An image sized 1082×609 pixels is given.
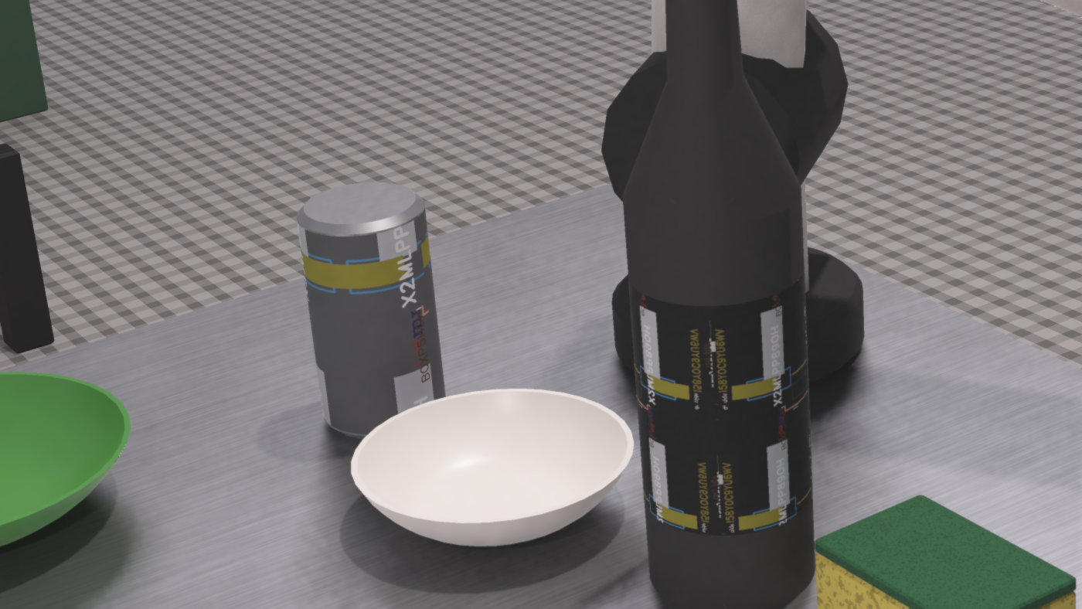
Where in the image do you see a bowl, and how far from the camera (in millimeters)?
(493, 464), 1143 millimeters

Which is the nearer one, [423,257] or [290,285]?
[423,257]

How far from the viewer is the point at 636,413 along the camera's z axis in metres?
1.194

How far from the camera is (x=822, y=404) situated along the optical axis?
118.6 cm

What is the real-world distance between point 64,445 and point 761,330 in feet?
1.373

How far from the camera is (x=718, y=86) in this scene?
932mm

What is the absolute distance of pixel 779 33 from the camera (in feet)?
3.786

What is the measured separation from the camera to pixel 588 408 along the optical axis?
113.5 cm

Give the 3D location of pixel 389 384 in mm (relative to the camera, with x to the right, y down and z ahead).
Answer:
(-78, 41, 1174)

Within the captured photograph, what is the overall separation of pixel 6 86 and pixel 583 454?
277.0 centimetres

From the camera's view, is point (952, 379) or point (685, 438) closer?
point (685, 438)

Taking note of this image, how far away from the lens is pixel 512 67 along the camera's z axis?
3776 millimetres

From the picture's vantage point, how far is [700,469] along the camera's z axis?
0.981 m

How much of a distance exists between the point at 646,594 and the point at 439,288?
38.1cm

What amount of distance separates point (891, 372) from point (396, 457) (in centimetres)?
27.5

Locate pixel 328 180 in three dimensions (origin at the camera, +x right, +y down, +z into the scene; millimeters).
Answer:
(-315, -183, 3358)

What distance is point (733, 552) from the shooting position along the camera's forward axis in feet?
3.265

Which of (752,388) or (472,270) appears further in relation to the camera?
(472,270)
